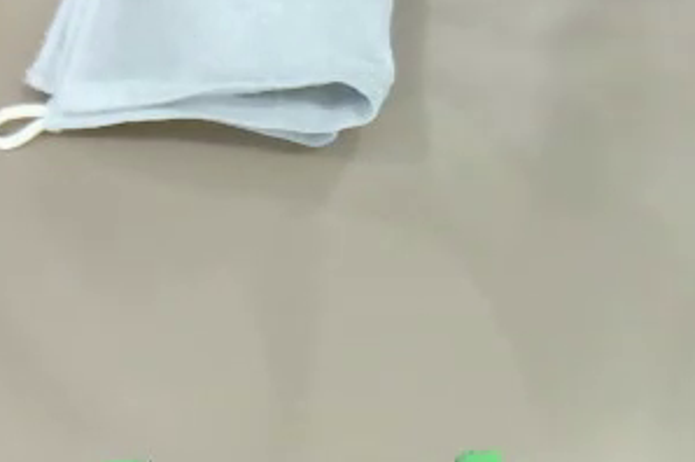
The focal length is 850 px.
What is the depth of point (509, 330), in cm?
41.9
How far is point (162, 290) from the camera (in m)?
0.413
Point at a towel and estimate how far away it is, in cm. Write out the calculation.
Pixel: (229, 3)
Edge pixels: (57, 12), (390, 12)
Size in pixels = 390 − 57 = 333 px
True size ≈ 19.6 cm
Depth = focal length × true size ÷ size in pixels = 850 × 19.6 ÷ 333 = 50.0 cm
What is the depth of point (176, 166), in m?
0.437
